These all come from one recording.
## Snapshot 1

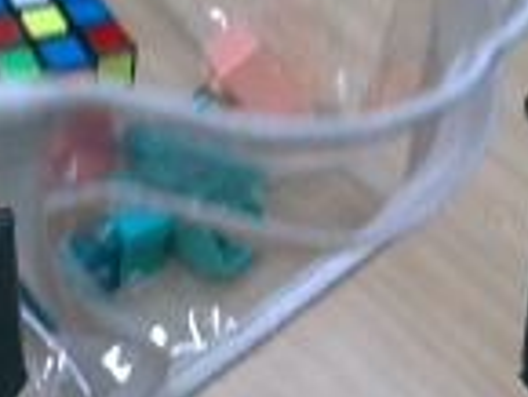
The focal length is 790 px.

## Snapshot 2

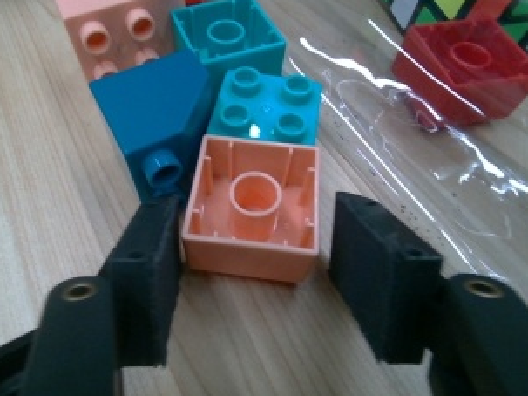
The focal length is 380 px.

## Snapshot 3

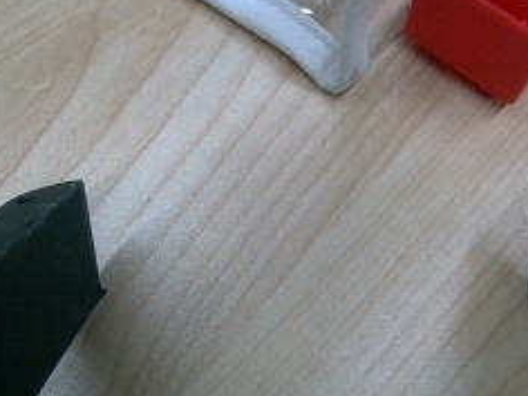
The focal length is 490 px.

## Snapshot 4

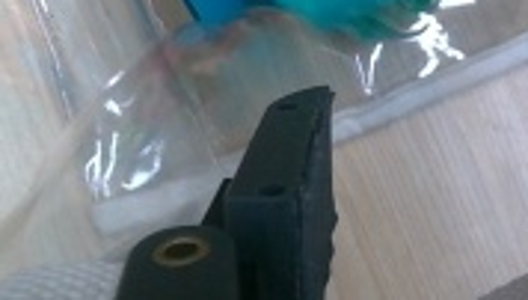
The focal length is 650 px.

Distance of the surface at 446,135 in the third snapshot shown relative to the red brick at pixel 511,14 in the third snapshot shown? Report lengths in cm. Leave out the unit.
2.8
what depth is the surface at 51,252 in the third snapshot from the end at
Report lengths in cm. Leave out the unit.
10.6
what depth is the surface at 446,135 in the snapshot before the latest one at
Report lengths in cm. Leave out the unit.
11.2
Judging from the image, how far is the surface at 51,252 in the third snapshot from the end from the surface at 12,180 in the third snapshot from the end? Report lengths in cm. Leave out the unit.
3.2
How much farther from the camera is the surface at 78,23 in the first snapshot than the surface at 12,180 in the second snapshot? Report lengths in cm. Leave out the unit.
18.4
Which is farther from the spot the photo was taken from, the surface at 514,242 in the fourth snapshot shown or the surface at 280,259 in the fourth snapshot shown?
surface at 514,242 in the fourth snapshot shown
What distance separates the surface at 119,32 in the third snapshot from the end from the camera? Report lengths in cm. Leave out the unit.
12.4
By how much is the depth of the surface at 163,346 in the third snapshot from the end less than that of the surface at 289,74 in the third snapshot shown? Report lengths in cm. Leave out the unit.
5.1
